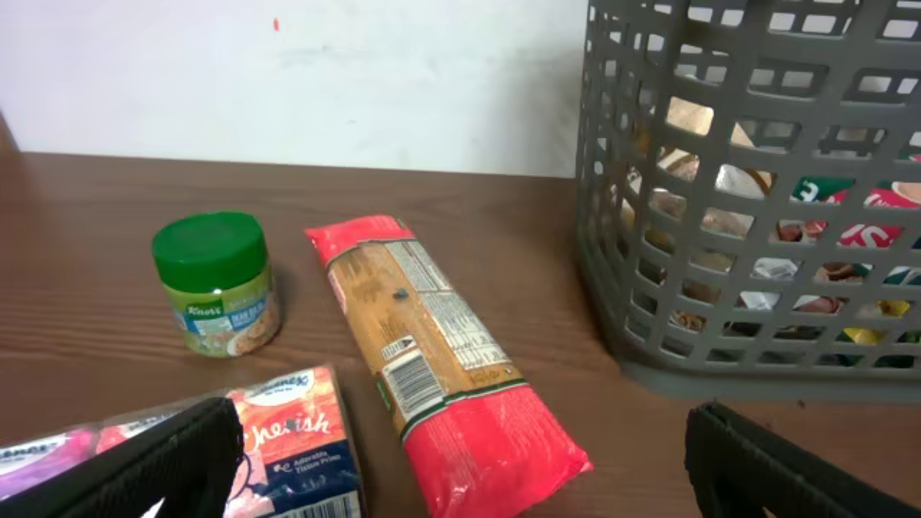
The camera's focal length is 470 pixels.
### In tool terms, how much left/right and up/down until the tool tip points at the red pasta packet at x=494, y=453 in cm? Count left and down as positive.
[-1.6, +12.2]

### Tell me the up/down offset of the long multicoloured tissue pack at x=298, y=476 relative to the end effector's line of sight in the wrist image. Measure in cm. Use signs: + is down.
+10.1

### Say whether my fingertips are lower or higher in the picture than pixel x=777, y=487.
higher

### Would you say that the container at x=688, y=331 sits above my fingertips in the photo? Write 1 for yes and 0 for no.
1

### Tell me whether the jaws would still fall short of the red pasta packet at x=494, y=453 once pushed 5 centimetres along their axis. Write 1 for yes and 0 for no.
1

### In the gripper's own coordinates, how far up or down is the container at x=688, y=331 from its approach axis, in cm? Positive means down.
+8.8

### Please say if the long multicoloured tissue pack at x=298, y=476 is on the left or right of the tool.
left

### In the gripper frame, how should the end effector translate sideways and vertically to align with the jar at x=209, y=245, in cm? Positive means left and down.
[+15.9, +4.7]

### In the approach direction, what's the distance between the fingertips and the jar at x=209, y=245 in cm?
19.4

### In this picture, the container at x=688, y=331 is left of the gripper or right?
right

